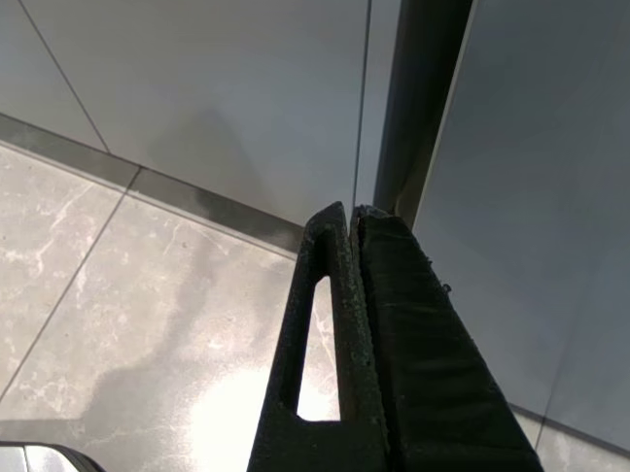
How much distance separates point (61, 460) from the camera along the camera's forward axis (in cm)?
48.1

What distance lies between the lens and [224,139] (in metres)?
0.624

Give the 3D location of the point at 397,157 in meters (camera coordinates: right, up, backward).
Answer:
(0.072, 0.069, -0.560)

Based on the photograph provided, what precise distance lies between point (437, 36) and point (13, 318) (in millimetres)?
657

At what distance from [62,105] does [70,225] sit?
0.208 m

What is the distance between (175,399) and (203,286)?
150mm

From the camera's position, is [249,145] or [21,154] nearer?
[249,145]

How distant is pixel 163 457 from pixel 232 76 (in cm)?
46.8

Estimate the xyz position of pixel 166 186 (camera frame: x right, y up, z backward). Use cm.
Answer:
(-20.9, 6.8, -87.7)

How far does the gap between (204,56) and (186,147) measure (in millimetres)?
175

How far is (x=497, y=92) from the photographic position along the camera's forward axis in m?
0.284

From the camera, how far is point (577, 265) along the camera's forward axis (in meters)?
0.392

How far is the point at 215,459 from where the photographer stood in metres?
0.735

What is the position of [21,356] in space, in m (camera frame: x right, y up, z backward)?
(-0.375, -0.155, -0.787)

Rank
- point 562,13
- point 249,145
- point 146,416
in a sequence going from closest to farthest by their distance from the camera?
1. point 562,13
2. point 249,145
3. point 146,416

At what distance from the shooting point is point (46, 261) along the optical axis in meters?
0.835

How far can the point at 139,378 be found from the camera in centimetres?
77.7

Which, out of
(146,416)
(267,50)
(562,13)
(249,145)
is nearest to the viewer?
(562,13)

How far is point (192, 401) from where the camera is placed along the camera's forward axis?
2.510ft

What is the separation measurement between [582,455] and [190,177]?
1.876ft

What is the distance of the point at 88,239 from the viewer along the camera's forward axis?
2.780 feet

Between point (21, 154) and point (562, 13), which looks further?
point (21, 154)
